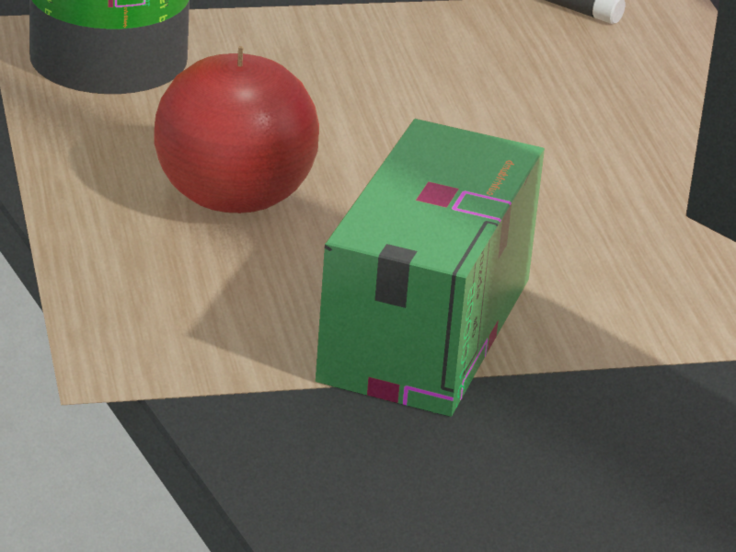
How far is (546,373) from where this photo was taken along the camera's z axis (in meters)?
1.207

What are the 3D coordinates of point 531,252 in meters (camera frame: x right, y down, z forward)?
(0.080, -0.011, 1.262)

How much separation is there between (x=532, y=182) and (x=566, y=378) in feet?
0.313

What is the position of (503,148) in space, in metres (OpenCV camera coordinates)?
(0.065, -0.061, 1.228)

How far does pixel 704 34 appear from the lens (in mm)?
1514

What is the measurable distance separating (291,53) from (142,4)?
11.2 centimetres

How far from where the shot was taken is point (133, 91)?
140.7 cm

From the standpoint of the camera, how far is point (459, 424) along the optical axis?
1.167 meters

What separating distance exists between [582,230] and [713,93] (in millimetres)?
188

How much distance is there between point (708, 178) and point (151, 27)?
366 mm

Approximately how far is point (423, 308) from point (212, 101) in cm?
18.4

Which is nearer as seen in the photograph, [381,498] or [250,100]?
[381,498]

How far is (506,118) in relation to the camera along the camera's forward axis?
1.412 meters

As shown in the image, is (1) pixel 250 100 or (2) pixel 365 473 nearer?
(2) pixel 365 473

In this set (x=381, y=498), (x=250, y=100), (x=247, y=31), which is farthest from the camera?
(x=247, y=31)

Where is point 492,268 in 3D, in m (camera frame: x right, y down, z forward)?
(0.057, -0.004, 1.180)

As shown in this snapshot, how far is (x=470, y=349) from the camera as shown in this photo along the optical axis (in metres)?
1.175

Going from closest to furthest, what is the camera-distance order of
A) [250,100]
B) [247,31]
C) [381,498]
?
1. [381,498]
2. [250,100]
3. [247,31]

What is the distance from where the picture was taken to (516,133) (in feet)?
4.586

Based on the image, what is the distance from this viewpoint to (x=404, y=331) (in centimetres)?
115.5

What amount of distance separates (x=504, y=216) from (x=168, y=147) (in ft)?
0.627

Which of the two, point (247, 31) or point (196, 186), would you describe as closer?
point (196, 186)

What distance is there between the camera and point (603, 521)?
3.654 ft
